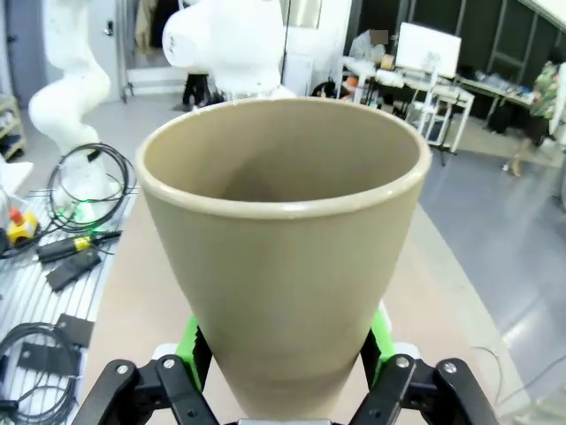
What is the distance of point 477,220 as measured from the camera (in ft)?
7.453

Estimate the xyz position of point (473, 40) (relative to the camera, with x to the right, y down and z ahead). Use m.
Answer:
(2.703, -2.628, 3.468)

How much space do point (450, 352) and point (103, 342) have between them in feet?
1.763

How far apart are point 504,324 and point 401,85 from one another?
2.053 m

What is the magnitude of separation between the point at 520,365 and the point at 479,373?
142.0cm

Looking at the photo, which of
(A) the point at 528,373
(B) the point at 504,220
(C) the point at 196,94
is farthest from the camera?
(C) the point at 196,94

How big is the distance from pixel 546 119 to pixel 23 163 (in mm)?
4251

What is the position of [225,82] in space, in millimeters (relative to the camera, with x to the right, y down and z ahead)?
(-72, -174, 363)

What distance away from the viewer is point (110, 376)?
8.3 cm

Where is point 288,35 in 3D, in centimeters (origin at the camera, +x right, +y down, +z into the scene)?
(6.4, -234.3, 351.6)

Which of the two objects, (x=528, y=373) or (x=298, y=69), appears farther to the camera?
(x=298, y=69)

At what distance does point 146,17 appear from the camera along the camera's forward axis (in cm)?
274.8

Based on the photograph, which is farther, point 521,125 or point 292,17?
point 521,125

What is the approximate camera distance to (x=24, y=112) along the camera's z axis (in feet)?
10.858

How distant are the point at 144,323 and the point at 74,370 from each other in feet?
0.725

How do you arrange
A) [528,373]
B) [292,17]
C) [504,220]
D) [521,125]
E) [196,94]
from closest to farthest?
[528,373] < [504,220] < [196,94] < [292,17] < [521,125]

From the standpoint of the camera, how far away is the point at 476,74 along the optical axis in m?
3.571

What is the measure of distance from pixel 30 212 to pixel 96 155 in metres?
0.268

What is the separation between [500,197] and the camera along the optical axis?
2.600 m

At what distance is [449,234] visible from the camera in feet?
6.861

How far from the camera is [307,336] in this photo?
83mm

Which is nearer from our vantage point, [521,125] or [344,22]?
[344,22]

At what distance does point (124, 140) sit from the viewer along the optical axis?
2635 mm
